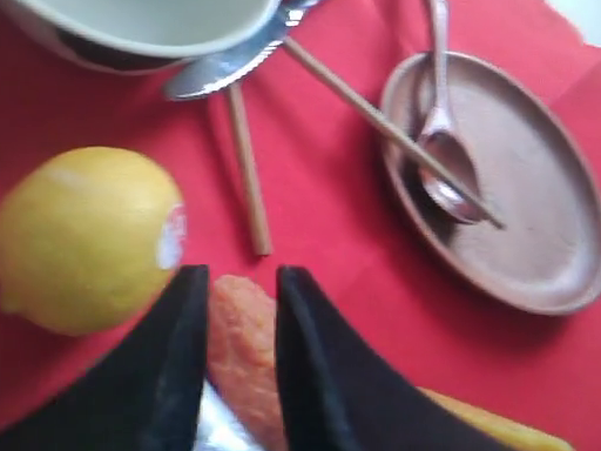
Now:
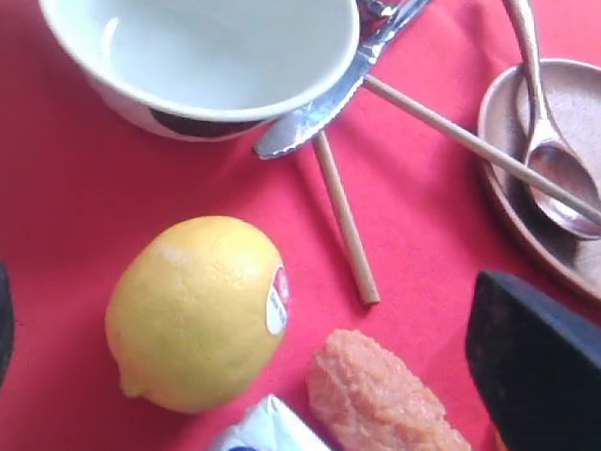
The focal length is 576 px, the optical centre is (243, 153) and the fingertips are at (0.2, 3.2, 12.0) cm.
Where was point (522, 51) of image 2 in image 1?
[431, 40]
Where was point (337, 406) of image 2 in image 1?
[217, 346]
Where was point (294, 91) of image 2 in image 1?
[209, 36]
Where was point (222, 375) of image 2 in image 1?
[106, 302]
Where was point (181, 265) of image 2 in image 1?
[73, 189]
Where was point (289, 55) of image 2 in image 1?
[209, 1]
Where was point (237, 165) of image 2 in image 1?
[144, 102]
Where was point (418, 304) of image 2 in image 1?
[306, 262]
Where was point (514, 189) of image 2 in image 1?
[406, 168]
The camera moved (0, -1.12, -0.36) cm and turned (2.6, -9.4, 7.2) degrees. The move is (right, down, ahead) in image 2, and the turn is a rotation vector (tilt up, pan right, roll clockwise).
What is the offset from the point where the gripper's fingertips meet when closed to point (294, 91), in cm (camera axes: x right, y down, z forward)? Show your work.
Match in image 1: (209, 36)
Lens distortion: small
With the camera's turn undone = (209, 36) rotated by (-2.6, 9.4, -7.2) degrees = (291, 62)
Parallax in y = 62 − 91 = -29 px
Pixels from centre = 62 − 153 = -91 px
Depth = (focal length × move down − pixels from centre × move ahead) ÷ parallax = (576 × (-1.12) − (-91) × (-0.36)) ÷ (-29) = (-645.12 − 32.76) ÷ (-29) = -677.88 ÷ (-29) = 23.4 cm
Right of the camera = (x − centre x) × depth ÷ focal length = (294 − 243) × 23.4 ÷ 576 = 2.1 cm
Down from the camera = (y − centre y) × depth ÷ focal length = (91 − 153) × 23.4 ÷ 576 = -2.5 cm
Offset = (right, down, depth) − fingertips = (2.1, -2.5, 23.4) − (0.2, 3.2, 12.0) = (1.9, -5.7, 11.4) cm
Between the fingers? no
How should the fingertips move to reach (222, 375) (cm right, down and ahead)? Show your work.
Match in image 1: (106, 302)
Lens distortion: small
With the camera's turn undone = (106, 302) rotated by (-2.6, 9.4, -7.2) degrees = (223, 337)
Parallax in y = 337 − 375 = -38 px
Pixels from centre = 337 − 153 = 184 px
Depth = (focal length × move down − pixels from centre × move ahead) ÷ parallax = (576 × (-1.12) − 184 × (-0.36)) ÷ (-38) = (-645.12 − (-66.24)) ÷ (-38) = -578.88 ÷ (-38) = 15.2 cm
Right of the camera = (x − centre x) × depth ÷ focal length = (222 − 243) × 15.2 ÷ 576 = -0.6 cm
Down from the camera = (y − centre y) × depth ÷ focal length = (375 − 153) × 15.2 ÷ 576 = 5.9 cm
Offset = (right, down, depth) − fingertips = (-0.6, 5.9, 15.2) − (0.2, 3.2, 12.0) = (-0.8, 2.7, 3.2) cm
Between the fingers? no
